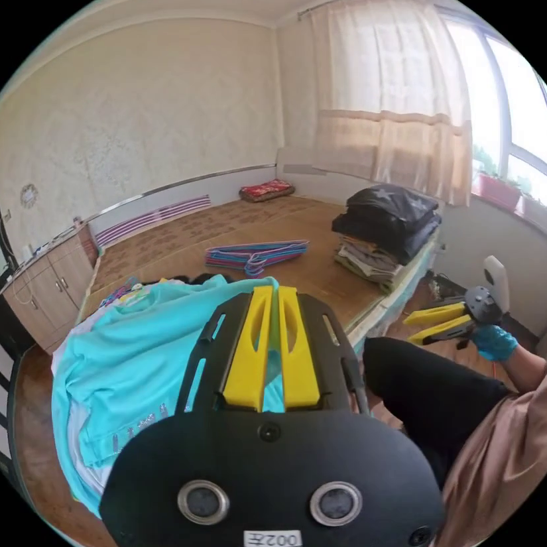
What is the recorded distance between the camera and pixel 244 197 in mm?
2266

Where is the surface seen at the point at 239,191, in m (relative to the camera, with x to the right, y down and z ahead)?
(-0.459, -1.098, 2.349)

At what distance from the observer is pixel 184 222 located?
1786 mm

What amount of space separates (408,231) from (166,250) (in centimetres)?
140.4

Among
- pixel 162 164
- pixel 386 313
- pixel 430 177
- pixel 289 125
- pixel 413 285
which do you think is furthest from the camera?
pixel 289 125

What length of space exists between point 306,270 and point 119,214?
2.05 meters

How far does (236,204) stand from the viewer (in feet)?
6.99

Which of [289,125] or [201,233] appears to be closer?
[201,233]

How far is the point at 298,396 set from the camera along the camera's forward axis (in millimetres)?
58

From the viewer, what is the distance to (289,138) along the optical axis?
2256mm

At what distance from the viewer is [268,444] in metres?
0.04

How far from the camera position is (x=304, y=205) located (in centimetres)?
186.4

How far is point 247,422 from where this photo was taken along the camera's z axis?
0.05m

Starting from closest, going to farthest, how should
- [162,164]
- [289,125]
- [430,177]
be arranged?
[430,177]
[162,164]
[289,125]

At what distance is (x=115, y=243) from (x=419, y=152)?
10.028 feet

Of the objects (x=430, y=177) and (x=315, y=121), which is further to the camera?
(x=315, y=121)

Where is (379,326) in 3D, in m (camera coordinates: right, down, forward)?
(0.379, 0.185, 0.586)

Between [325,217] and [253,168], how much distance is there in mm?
1459

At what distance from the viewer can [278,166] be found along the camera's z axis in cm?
251.8

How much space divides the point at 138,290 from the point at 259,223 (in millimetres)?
1028

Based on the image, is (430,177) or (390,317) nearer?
(390,317)

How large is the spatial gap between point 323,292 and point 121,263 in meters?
1.46

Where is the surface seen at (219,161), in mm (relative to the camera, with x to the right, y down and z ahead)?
(-668, -1384, 2030)
